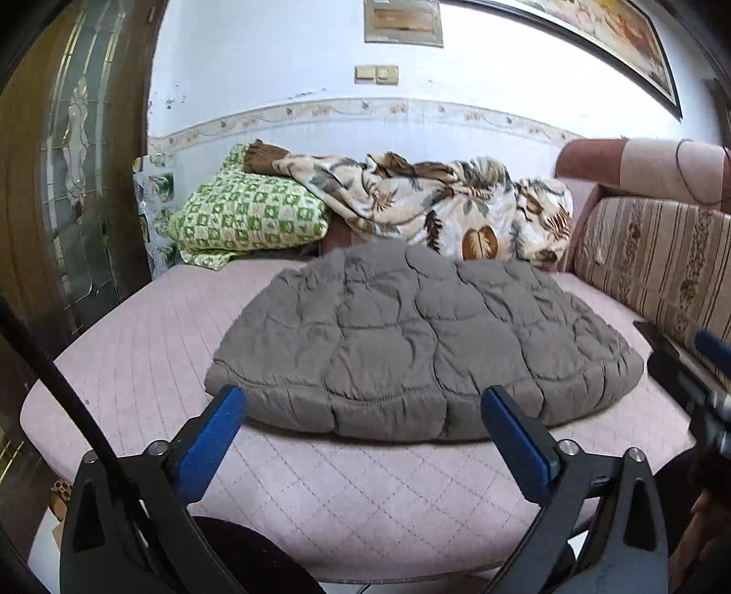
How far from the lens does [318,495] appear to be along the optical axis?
20.3cm

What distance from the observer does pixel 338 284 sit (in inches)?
14.70

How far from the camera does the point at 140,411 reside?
0.833 feet

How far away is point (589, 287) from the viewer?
2.240ft

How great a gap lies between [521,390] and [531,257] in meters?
0.67

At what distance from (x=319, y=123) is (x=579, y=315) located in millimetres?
1052

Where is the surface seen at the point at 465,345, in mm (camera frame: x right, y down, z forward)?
(97, 39, 258)

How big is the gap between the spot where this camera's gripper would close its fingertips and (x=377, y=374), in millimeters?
108

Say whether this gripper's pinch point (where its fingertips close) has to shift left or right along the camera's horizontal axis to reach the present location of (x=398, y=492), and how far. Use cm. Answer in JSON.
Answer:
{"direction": "right", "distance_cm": 3.0}

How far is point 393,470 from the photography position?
0.23 meters

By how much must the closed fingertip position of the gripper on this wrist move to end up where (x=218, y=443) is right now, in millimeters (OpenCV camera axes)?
(-51, 14, -50)

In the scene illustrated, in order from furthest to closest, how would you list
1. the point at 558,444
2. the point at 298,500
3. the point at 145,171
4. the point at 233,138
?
the point at 233,138 > the point at 145,171 > the point at 298,500 > the point at 558,444

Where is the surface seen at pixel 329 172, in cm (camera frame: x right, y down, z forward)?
(-10.1, -38.2, 74.8)

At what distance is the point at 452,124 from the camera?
0.91m

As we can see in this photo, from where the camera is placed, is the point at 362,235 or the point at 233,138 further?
the point at 233,138

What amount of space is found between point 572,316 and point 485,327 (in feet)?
0.61

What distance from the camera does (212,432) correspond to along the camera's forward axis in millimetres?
79

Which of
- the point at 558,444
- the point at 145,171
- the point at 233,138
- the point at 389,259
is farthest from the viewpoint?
the point at 233,138

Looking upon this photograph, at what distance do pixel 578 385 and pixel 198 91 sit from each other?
154.8 cm

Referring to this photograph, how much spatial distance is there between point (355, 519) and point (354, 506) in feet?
0.04

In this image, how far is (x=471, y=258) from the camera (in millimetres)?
765

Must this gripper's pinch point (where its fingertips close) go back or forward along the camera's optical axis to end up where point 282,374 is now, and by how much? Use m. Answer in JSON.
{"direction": "forward", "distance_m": 0.105}

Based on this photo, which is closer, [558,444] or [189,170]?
[558,444]

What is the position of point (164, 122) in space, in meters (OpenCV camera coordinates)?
(-0.949, -0.863, 0.864)

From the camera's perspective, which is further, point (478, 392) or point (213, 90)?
point (213, 90)

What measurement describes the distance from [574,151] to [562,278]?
1.949 feet

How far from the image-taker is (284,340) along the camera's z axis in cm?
27.9
